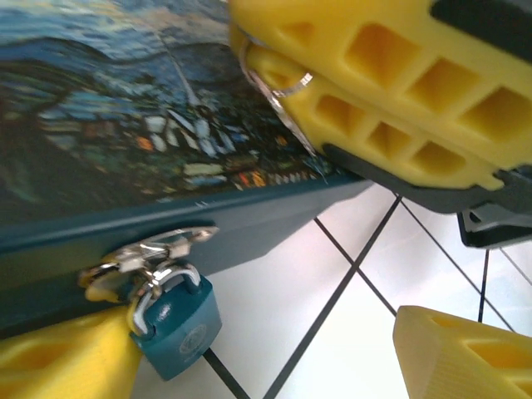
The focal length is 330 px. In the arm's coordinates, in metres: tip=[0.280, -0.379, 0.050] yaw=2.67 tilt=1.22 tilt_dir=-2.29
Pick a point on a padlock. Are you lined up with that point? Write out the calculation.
Padlock: pixel (170, 320)
Where the gripper would land if lowered vertically: (207, 353)
Offset right in the image ≈ -0.028 m
Offset up in the image ≈ -0.004 m
Image right, in the arm's axes = (cos(yaw), sin(yaw)) = (cos(2.67), sin(2.67)) = (-0.891, 0.454)
Image up, in the arm's axes = (-sin(yaw), cos(yaw)) = (-0.454, -0.891)
Move = offset right · image right + offset up · image up = -0.028 · (-0.891, 0.454) + (-0.004) · (-0.454, -0.891) = (0.027, -0.009) m
New position = tip + move = (0.280, -0.379) + (0.027, -0.009) = (0.307, -0.388) m
Length of the move = √(0.027² + (-0.009)²) = 0.028 m
Lined up (within 0.02 m)? 0.028 ≥ 0.02, so no
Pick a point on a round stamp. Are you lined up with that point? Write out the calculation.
Round stamp: pixel (193, 341)
Where the gripper would land if lowered vertically: (207, 353)
Offset right in the image ≈ -0.017 m
Offset up in the image ≈ -0.005 m (measured parallel to the ground, though from here the point appears above the landing spot)
Image right, in the arm's axes = (cos(yaw), sin(yaw)) = (cos(2.67), sin(2.67)) = (-0.891, 0.454)
Image up, in the arm's axes = (-sin(yaw), cos(yaw)) = (-0.454, -0.891)
Move = offset right · image right + offset up · image up = -0.017 · (-0.891, 0.454) + (-0.005) · (-0.454, -0.891) = (0.017, -0.003) m
New position = tip + move = (0.280, -0.379) + (0.017, -0.003) = (0.297, -0.382) m
Length of the move = √(0.017² + (-0.003)²) = 0.017 m
Lined up (within 0.02 m)? 0.017 < 0.02, so yes
